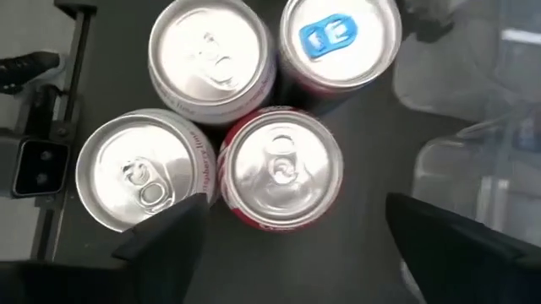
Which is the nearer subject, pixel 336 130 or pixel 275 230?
pixel 275 230

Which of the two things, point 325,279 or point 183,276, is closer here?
point 183,276

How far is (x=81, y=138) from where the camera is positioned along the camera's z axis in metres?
0.246

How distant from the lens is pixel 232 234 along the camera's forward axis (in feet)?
0.809

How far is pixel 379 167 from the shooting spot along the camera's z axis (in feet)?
0.836

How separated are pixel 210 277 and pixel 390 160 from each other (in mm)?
197

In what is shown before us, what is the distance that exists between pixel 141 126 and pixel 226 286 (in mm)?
178

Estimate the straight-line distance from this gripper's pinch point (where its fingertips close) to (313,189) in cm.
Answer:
2.2

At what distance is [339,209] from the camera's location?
25.1 centimetres

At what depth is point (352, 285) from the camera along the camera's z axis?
248 mm

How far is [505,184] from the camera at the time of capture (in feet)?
0.515

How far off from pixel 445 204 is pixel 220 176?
0.742 ft

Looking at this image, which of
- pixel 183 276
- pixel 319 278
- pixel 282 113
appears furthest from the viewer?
pixel 319 278

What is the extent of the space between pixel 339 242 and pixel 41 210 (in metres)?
0.269

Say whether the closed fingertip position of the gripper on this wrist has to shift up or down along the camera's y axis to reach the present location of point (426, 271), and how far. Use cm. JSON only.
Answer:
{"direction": "down", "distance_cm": 1.8}

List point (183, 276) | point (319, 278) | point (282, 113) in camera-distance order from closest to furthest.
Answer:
point (183, 276), point (282, 113), point (319, 278)

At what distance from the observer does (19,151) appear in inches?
7.72

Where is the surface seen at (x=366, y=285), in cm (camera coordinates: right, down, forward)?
(8.7, 12.1, 24.9)

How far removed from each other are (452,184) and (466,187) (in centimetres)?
1.4

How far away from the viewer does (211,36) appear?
13.0 cm

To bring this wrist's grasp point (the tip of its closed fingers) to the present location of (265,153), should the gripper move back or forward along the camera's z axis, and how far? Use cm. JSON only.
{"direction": "forward", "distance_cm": 2.1}

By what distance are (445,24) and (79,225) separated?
392mm

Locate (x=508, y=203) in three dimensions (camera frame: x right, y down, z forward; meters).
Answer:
(0.226, 0.048, 0.258)

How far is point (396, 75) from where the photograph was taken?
260mm

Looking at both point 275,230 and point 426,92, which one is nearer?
point 275,230

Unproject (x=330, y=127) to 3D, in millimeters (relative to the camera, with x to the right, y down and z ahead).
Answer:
(56, -24, 255)

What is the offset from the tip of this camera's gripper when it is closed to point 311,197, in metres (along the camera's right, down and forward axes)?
(0.009, 0.002, 0.020)
